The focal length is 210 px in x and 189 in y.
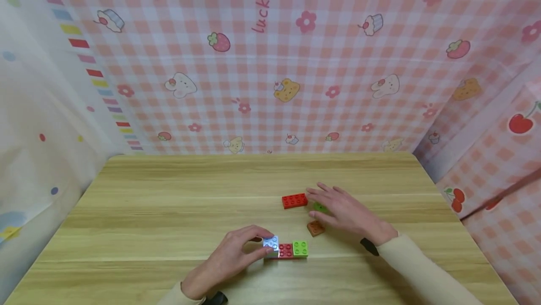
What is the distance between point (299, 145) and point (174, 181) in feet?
1.297

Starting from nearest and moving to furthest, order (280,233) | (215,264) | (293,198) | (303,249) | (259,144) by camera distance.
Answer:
(215,264) < (303,249) < (280,233) < (293,198) < (259,144)

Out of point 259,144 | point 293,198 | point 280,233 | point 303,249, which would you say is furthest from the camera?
point 259,144

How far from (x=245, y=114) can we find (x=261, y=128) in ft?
0.214

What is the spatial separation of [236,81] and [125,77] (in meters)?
0.251

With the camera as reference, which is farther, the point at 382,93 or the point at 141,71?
the point at 382,93

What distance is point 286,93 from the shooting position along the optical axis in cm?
54.4

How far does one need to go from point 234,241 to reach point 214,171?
0.294 m

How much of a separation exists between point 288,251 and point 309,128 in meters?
0.367

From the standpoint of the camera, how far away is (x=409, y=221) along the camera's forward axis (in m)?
0.524

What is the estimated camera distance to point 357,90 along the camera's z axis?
0.540 metres

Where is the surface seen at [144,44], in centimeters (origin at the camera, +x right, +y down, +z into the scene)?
(-26.7, -24.9, 44.0)

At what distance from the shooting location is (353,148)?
0.695 meters

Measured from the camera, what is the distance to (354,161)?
0.672 meters

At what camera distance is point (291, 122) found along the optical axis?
2.004ft

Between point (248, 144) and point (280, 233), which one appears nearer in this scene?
point (280, 233)

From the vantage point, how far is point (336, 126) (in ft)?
2.054

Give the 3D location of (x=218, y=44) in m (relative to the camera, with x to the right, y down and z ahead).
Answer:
(-0.116, -0.259, 0.456)

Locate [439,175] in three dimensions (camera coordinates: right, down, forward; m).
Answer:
(0.520, 0.079, 0.658)

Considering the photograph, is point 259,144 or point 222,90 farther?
point 259,144

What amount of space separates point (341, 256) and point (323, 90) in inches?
17.20

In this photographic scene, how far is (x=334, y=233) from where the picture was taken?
49.8cm

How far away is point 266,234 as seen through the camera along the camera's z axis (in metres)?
0.430
